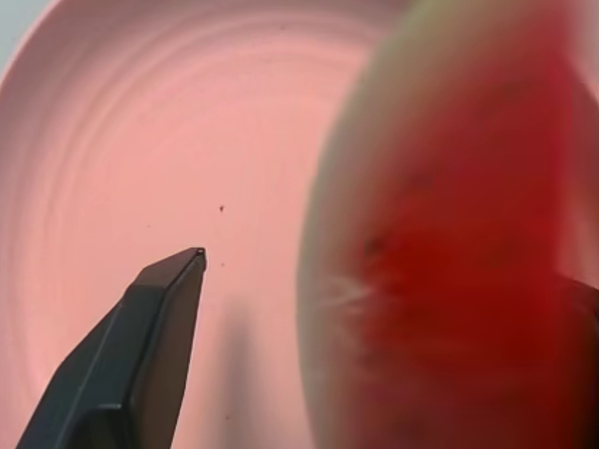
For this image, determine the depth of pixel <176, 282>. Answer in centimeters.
~10.8cm
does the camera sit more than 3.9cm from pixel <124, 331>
yes
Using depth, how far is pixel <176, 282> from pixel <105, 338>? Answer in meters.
~0.019m
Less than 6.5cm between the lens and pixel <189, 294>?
no
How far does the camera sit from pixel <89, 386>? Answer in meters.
~0.084m
